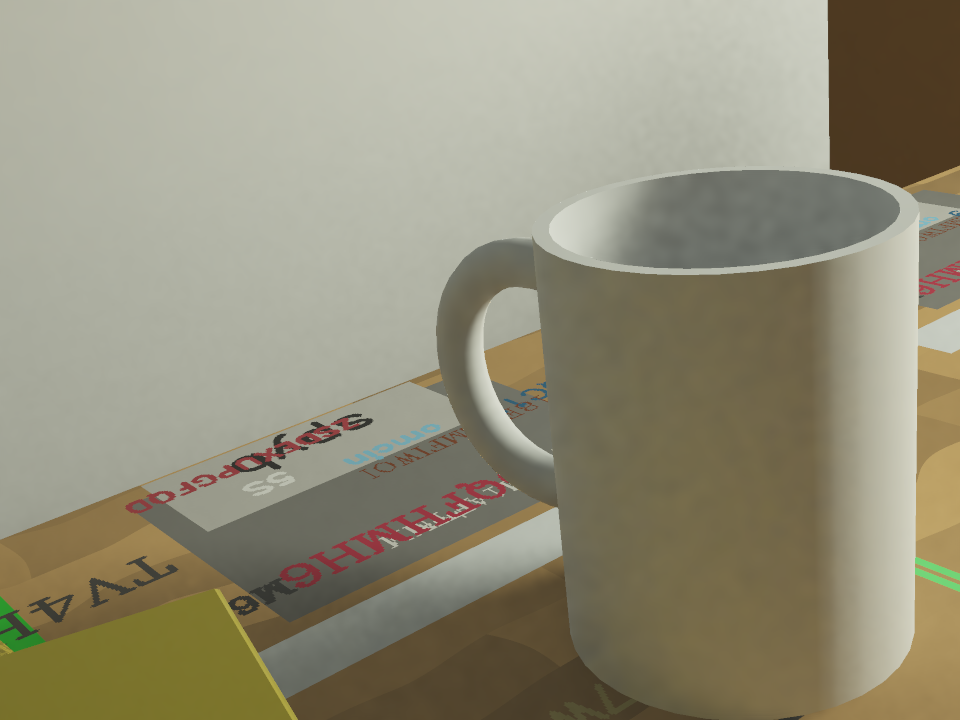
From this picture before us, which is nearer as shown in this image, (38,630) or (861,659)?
(861,659)

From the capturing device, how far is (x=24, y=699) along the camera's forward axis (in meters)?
0.140

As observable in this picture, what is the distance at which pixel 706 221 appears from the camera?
265 millimetres

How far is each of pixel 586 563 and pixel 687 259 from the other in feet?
0.217

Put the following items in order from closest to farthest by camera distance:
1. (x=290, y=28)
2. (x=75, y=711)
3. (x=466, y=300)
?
(x=75, y=711)
(x=466, y=300)
(x=290, y=28)

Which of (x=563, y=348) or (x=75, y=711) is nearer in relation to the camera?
(x=75, y=711)

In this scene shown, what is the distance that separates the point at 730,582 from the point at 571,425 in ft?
0.123

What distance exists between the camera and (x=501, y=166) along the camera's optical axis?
644 millimetres

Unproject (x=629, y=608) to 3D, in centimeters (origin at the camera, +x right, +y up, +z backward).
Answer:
(2.6, -4.3, -23.5)

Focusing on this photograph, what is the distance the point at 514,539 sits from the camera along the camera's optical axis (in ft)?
0.990

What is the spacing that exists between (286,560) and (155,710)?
0.554 feet

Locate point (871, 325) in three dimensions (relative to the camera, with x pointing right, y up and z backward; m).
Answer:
(0.062, 0.005, -0.213)

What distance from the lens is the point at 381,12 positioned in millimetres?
584

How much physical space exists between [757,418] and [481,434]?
8.5cm

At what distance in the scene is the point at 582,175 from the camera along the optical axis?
0.678 metres

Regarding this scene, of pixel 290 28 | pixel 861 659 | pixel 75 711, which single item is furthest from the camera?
pixel 290 28

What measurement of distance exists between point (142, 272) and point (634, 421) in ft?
1.188

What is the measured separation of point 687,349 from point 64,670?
0.107 metres

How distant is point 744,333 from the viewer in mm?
207

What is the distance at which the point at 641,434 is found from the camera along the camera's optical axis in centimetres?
22.0

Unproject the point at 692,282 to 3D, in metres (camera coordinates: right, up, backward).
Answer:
(0.032, 0.012, -0.206)

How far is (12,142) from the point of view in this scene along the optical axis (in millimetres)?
497
